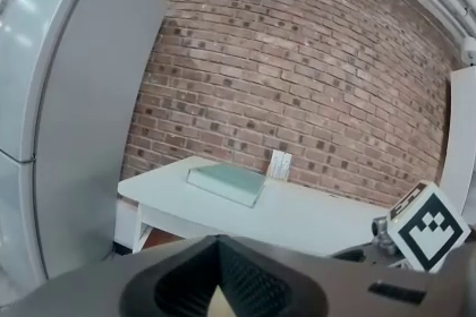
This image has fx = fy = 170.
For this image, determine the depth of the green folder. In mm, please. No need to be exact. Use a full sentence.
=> The distance between the lens and the green folder is 360mm.
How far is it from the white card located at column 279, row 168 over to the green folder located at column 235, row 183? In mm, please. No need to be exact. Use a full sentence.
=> Between the white card located at column 279, row 168 and the green folder located at column 235, row 183, the distance is 481mm.
